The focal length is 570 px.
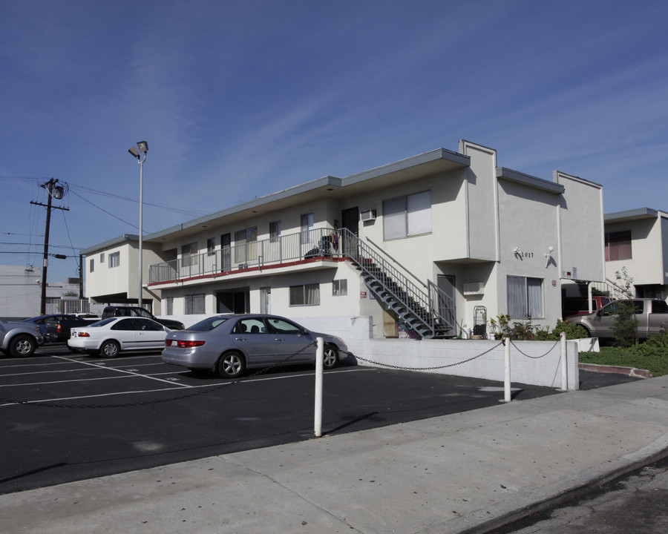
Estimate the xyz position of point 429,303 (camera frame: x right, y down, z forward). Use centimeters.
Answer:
(295, 113, 1770)

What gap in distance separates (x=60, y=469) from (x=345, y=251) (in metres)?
15.5

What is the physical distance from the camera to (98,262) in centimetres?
3831

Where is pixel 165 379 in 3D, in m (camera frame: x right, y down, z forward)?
(-3.87, 2.58, 13.15)

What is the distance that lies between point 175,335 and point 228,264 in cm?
1498

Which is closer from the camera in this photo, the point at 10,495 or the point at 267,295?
the point at 10,495

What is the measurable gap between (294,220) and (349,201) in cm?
281

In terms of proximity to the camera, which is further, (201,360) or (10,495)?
(201,360)

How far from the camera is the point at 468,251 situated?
1789 cm

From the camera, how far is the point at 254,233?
26.5 m

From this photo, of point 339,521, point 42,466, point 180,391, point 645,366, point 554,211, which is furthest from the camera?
point 554,211

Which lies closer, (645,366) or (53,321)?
(645,366)

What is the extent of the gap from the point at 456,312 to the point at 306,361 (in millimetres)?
6633

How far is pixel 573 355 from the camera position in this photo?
11594mm

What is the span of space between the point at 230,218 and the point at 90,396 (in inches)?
666

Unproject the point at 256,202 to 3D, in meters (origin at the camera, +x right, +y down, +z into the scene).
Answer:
(-3.25, -2.72, 24.05)

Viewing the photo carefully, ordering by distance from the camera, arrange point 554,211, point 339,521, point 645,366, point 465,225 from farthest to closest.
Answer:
point 554,211
point 465,225
point 645,366
point 339,521

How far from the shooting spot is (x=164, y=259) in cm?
3591

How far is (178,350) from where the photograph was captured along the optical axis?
12.9 metres

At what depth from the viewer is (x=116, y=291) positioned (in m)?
34.8

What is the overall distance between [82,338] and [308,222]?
9.47 m

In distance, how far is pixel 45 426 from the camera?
8.09 m

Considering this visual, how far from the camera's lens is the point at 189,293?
98.8ft
